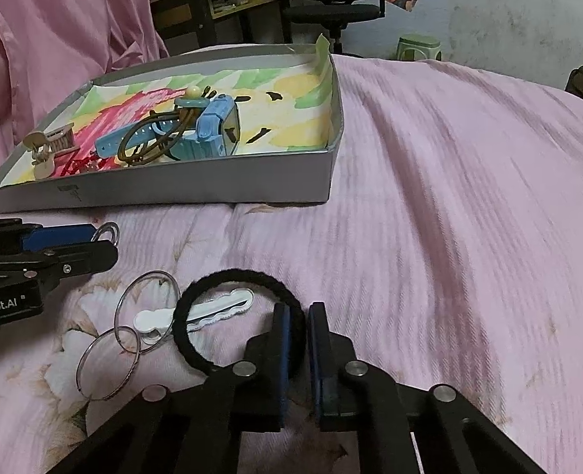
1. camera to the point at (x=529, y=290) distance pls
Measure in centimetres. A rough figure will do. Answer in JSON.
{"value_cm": 11}
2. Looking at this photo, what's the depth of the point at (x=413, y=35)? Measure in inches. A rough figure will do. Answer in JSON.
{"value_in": 55}
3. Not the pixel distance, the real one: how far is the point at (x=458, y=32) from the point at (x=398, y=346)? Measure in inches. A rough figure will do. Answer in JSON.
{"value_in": 84}
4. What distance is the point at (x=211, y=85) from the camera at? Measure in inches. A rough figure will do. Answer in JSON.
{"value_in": 11}
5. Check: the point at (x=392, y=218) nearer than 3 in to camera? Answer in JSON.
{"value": false}
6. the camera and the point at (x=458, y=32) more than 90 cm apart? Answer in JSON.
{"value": true}
